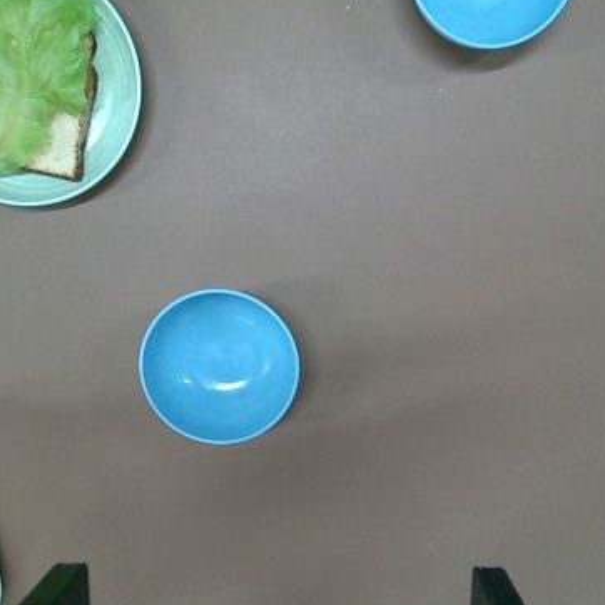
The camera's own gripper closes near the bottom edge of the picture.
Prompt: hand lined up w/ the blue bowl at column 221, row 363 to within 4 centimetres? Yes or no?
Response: no

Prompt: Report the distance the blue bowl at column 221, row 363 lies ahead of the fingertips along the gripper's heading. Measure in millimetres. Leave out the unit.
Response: 431

